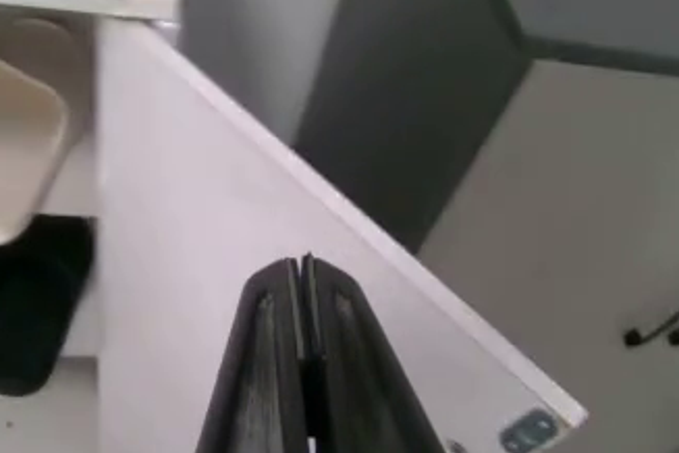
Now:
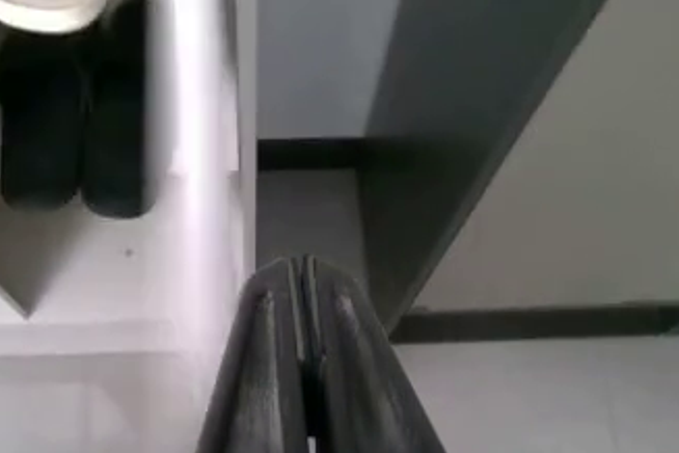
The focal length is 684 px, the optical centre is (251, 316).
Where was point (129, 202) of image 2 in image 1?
[20, 381]
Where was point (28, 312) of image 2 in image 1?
out of view
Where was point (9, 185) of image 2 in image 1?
out of view
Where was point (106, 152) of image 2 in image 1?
[2, 335]
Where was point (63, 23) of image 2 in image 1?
out of view
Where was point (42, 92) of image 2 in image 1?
out of view
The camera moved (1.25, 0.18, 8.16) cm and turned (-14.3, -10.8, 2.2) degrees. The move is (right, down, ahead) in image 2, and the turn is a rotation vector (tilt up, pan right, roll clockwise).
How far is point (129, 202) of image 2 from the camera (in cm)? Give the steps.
Match in image 1: (20, 381)
Lens distortion: small
Without the rotation = (20, 381) rotated by (14.3, 10.8, -2.2) degrees = (155, 216)
Disparity in x = 155 - 129 = 26 px
Pixels from centre = 155 - 251 = -96 px
Depth = (focal length × move right - pixels from centre × move ahead) / disparity = (684 × 1.25 - (-96) × 8.16) / 26 = (855 - (-783.36)) / 26 = 1638.36 / 26 = 63.0 cm
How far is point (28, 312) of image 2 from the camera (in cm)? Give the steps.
Match in image 1: out of view, so can't triangulate
Depth by eye ≈ 87.2 cm
